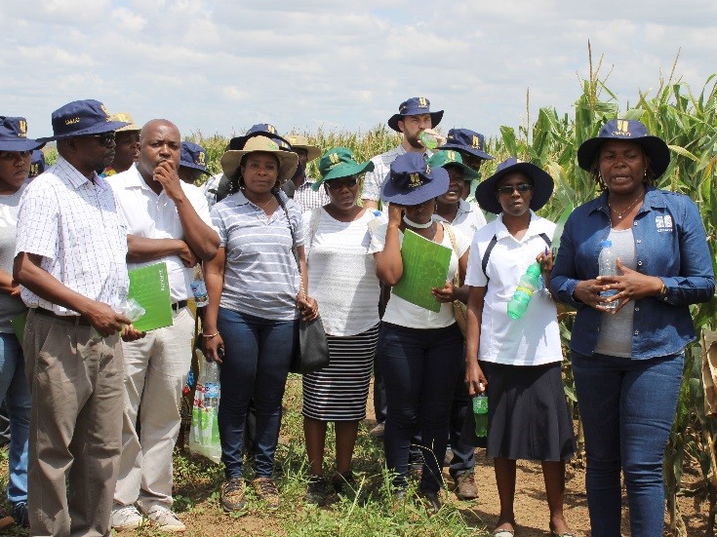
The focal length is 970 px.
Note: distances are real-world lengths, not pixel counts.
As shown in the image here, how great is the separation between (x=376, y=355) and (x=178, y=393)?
115cm

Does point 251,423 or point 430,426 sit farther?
point 251,423

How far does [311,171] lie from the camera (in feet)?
42.0

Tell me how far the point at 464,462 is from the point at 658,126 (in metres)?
2.41

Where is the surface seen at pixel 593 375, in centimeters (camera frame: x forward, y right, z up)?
(425, 104, -47)

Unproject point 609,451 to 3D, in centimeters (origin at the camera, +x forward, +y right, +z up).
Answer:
(431, 112, -82)

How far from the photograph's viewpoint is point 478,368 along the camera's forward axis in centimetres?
514

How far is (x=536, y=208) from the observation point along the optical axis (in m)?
5.34

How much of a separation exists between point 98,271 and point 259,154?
1.40 meters

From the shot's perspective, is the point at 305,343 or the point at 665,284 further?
the point at 305,343

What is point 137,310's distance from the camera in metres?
4.71

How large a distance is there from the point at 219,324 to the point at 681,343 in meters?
2.50

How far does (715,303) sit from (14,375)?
3.54 meters

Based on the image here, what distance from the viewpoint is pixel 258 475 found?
5.64m

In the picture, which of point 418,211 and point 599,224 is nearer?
point 599,224

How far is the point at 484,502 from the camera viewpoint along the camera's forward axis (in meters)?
5.90

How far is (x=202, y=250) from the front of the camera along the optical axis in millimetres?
5094

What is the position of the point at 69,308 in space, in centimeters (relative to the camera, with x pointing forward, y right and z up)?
(416, -124, -17)

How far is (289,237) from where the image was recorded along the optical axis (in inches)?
215

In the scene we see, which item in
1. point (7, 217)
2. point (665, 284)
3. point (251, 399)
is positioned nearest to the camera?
point (665, 284)

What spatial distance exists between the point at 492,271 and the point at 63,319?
7.08ft

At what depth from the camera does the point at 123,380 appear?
457cm

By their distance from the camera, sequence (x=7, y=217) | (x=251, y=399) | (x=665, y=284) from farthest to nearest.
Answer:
(x=251, y=399), (x=7, y=217), (x=665, y=284)
